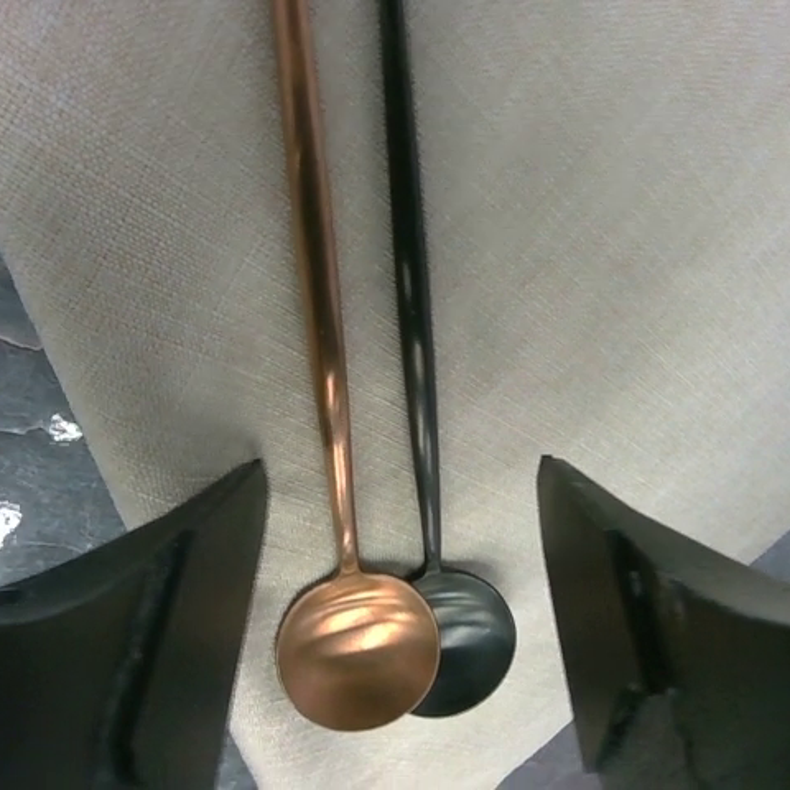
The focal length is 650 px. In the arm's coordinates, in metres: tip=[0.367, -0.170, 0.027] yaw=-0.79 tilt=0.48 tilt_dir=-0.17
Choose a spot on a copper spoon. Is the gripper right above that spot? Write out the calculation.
Copper spoon: at (359, 634)
Going straight down, the gripper lands at: (375, 437)
Gap right in the image ~ -0.011 m
Gap up in the image ~ -0.059 m
Image right, in the arm's axes = (cos(yaw), sin(yaw)) = (cos(-0.79), sin(-0.79)) = (0.704, -0.710)
Image up, in the arm's axes = (-sin(yaw), cos(yaw)) = (0.710, 0.704)
Move = gap right * image right + gap up * image up = -0.011 * (0.704, -0.710) + (-0.059) * (0.710, 0.704) = (-0.050, -0.034) m
Goal = tip + move = (0.367, -0.170) + (-0.050, -0.034) = (0.317, -0.204) m
Distance to move = sqrt((-0.050)**2 + (-0.034)**2) = 0.060 m
Lined up (within 0.02 m)? 0.060 >= 0.02, so no
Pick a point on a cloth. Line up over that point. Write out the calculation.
Cloth: at (673, 188)
Going straight down, the gripper lands at: (375, 437)
Gap right in the image ~ 0.077 m
Gap up in the image ~ 0.053 m
Image right, in the arm's axes = (cos(yaw), sin(yaw)) = (cos(-0.79), sin(-0.79)) = (0.704, -0.710)
Image up, in the arm's axes = (-sin(yaw), cos(yaw)) = (0.710, 0.704)
Move = gap right * image right + gap up * image up = 0.077 * (0.704, -0.710) + 0.053 * (0.710, 0.704) = (0.092, -0.017) m
Goal = tip + move = (0.367, -0.170) + (0.092, -0.017) = (0.459, -0.187) m
Distance to move = sqrt(0.092**2 + (-0.017)**2) = 0.094 m
Lined up before moving (within 0.02 m)? 0.094 >= 0.02, so no
